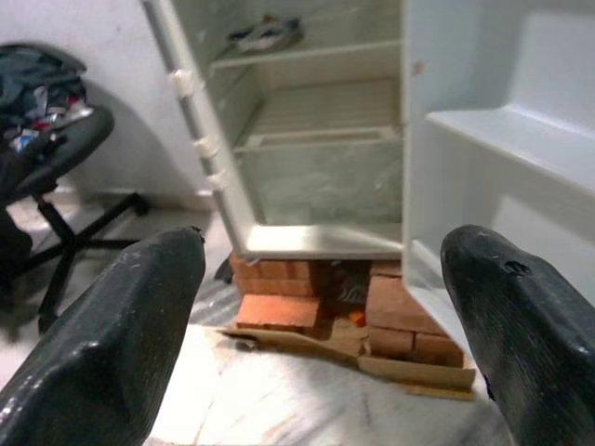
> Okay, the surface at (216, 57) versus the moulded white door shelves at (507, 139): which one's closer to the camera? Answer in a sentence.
Between the surface at (216, 57) and the moulded white door shelves at (507, 139), the lens is nearest to the moulded white door shelves at (507, 139).
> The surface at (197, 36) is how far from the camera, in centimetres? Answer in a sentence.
From the lens, the surface at (197, 36) is about 68 cm away.
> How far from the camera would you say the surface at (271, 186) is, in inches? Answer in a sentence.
The distance from the camera to the surface at (271, 186) is 35 in.
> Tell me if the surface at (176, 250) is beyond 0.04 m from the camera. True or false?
True.
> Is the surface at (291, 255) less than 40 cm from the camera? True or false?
False.
